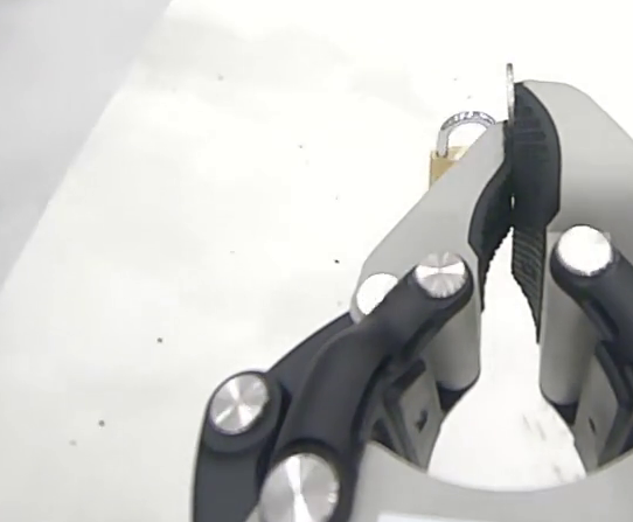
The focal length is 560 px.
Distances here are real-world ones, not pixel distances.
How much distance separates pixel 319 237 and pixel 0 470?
0.176 m

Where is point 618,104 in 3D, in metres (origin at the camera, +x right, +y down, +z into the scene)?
(0.229, -0.114, 0.375)

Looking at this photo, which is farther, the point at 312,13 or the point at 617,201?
the point at 312,13

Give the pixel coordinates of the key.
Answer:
(508, 79)

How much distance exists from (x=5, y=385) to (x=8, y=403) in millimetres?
10

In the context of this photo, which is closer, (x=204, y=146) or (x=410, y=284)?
(x=410, y=284)

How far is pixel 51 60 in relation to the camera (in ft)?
5.792

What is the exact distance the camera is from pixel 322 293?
1.054 ft

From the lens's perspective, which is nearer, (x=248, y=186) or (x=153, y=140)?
(x=248, y=186)

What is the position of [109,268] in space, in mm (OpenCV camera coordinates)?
(-111, 2, 352)

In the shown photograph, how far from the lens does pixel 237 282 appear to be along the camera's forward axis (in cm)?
33.4

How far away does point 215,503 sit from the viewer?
0.248 ft

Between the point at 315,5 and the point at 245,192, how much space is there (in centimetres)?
22.7

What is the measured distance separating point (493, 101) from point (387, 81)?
86 mm

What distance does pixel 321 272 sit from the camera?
0.329m

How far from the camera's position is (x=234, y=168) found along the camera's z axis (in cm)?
38.4

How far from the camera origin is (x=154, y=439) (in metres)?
0.293

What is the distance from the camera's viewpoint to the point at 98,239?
14.35 inches
